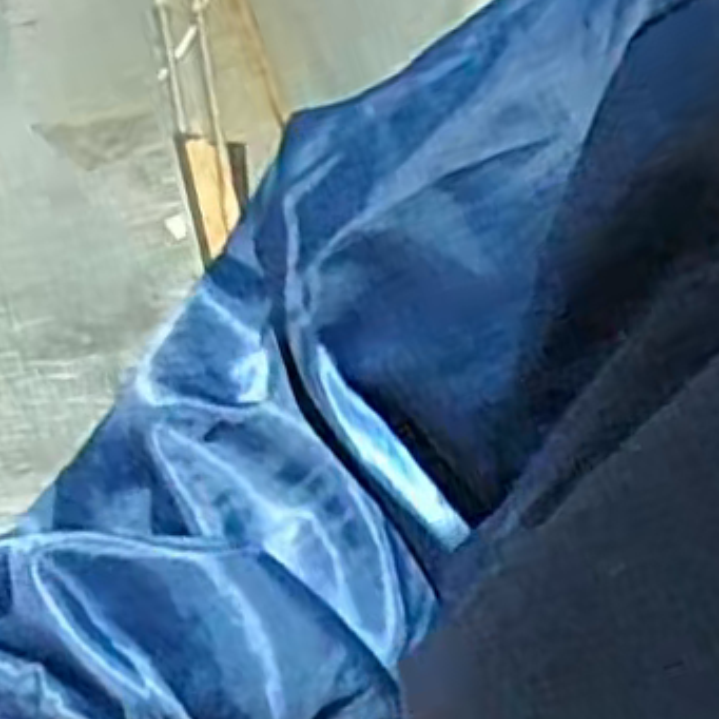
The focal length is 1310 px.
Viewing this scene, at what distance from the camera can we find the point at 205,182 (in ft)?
5.102

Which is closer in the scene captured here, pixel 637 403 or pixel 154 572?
pixel 637 403

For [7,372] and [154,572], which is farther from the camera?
[7,372]

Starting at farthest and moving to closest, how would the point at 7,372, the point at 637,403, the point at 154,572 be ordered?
the point at 7,372, the point at 154,572, the point at 637,403

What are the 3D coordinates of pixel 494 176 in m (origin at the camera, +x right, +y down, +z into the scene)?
(0.026, -0.037, 0.279)

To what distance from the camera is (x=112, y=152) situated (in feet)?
2.024

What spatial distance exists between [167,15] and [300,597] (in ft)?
4.875

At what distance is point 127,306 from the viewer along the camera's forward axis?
1.836 feet

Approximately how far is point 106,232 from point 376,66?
4.948ft

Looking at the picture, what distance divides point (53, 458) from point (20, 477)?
0.016 meters

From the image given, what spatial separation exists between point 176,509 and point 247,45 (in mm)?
1525

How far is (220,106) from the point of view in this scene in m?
1.712

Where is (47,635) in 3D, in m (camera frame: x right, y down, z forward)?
(-0.073, 0.065, 0.298)

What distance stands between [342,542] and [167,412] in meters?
0.056

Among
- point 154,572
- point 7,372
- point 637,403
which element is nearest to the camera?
point 637,403

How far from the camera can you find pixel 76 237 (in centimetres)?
57.8

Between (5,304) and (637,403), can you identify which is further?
(5,304)

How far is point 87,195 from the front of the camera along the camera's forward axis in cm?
59.8

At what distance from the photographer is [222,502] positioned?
329 millimetres

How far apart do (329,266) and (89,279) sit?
0.937ft

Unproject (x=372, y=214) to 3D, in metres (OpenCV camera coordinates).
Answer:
(0.002, -0.031, 0.296)

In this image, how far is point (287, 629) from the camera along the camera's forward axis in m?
0.298

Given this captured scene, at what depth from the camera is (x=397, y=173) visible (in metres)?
0.292
